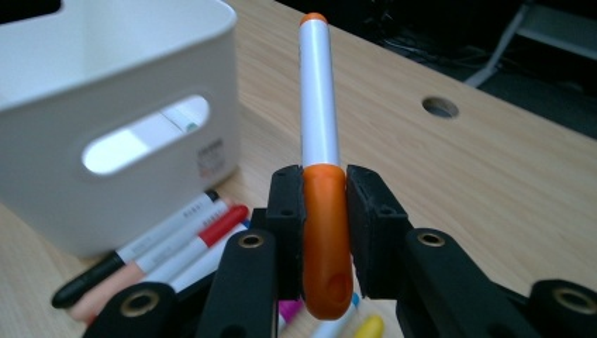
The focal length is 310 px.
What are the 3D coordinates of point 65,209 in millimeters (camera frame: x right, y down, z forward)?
(-139, 24, 182)

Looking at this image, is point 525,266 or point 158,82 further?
point 525,266

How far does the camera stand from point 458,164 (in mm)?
339

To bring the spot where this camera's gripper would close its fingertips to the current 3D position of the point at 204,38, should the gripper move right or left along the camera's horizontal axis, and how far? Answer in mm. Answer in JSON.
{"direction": "left", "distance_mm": 64}

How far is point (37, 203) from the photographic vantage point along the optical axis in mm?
170

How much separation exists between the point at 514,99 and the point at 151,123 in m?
1.933

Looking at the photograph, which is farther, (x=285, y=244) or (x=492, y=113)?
(x=492, y=113)

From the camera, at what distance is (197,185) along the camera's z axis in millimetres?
258

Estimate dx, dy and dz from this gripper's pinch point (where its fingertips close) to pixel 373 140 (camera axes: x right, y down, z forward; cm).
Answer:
(7.9, -4.0, 24.2)

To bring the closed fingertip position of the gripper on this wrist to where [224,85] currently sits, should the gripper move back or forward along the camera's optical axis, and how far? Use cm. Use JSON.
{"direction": "forward", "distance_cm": 10.2}

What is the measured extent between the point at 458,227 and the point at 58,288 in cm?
33.1

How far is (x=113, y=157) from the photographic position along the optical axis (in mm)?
305

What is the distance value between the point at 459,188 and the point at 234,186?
230 mm

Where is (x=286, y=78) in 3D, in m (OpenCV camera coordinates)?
(-0.016, -0.128, 0.430)

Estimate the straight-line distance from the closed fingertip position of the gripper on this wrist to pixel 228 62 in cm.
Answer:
13.6

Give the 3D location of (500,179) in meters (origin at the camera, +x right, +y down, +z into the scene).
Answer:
(0.218, 0.011, 0.328)

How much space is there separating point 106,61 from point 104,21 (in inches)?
1.81

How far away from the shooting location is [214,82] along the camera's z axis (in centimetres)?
20.6

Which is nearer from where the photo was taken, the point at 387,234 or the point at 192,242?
the point at 387,234

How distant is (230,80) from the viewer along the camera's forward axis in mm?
217

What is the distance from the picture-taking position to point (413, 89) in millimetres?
435

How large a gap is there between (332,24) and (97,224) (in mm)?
1725

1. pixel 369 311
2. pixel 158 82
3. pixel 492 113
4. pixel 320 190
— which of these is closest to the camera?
pixel 320 190

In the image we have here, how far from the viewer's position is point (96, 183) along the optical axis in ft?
0.599

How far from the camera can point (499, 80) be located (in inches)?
70.58

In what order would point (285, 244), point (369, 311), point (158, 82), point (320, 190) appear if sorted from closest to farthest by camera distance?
point (285, 244) → point (320, 190) → point (158, 82) → point (369, 311)

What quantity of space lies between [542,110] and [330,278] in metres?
2.050
